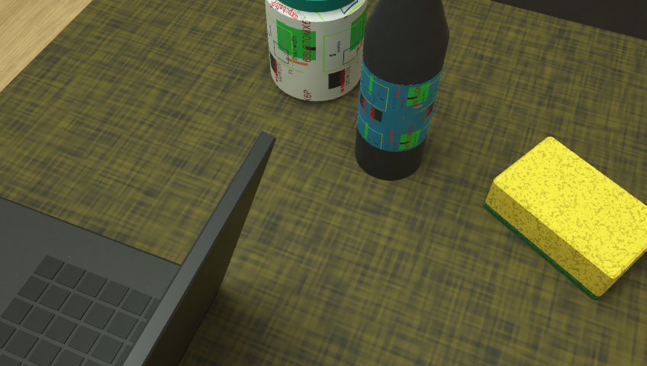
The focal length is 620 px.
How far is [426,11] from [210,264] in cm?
22.3

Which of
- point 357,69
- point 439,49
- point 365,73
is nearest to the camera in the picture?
point 439,49

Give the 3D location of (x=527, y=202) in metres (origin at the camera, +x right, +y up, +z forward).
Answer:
(0.156, -0.015, 0.476)

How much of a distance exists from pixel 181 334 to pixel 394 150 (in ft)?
0.78

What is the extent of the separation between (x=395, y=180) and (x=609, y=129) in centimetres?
21.0

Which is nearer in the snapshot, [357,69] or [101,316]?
[101,316]

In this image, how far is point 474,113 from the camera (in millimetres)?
581

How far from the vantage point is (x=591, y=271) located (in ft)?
1.49

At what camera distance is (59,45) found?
0.63m

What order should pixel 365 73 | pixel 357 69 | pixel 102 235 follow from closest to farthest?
pixel 365 73 < pixel 102 235 < pixel 357 69

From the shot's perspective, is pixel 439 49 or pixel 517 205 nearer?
pixel 439 49

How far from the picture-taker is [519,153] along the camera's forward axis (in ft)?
1.82

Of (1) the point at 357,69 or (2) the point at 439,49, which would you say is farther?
(1) the point at 357,69

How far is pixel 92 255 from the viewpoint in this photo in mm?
476

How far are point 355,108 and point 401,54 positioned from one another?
165 mm

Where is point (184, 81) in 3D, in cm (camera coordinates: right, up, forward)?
(-13.5, 9.8, 60.2)

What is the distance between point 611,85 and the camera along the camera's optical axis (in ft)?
1.98

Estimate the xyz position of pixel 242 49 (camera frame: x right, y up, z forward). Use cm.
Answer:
(-8.2, 13.5, 62.9)

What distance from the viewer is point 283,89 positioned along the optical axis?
1.920 feet

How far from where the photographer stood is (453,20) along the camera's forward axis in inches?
25.92

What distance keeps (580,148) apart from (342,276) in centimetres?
25.1

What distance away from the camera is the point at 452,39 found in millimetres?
641

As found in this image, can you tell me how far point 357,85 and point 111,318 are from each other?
308 millimetres
